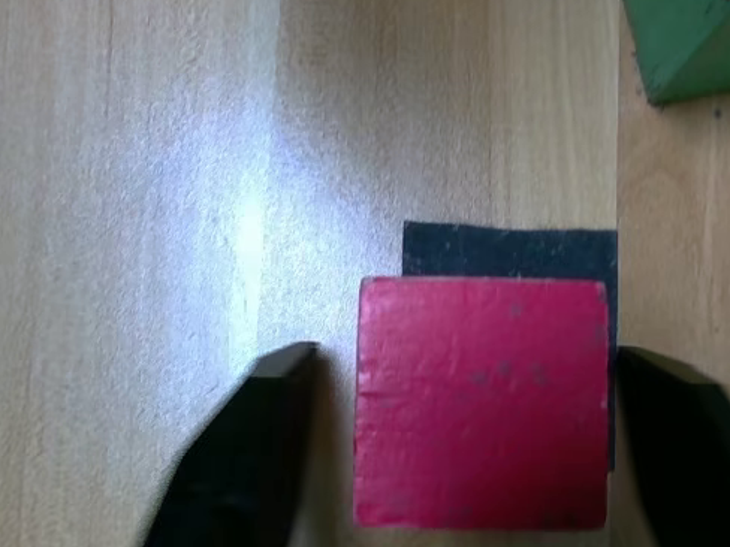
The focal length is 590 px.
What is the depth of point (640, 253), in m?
0.14
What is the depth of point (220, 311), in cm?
13.6
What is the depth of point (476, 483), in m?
0.10
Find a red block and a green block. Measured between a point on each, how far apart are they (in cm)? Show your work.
Red block: at (482, 402), depth: about 9.7 cm
Green block: at (712, 36), depth: about 11.1 cm
Offset across the image: about 8.2 cm
Depth offset = 11.1 - 9.7 = 1.4 cm
Distance = sqrt(offset across the image^2 + depth offset^2) = sqrt(8.2^2 + 1.4^2) = 8.3 cm
